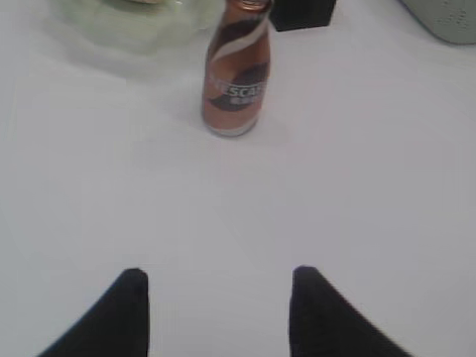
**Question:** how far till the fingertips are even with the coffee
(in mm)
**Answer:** 314 mm

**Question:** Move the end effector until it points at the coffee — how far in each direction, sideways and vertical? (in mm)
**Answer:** 18 mm to the right, 22 mm up

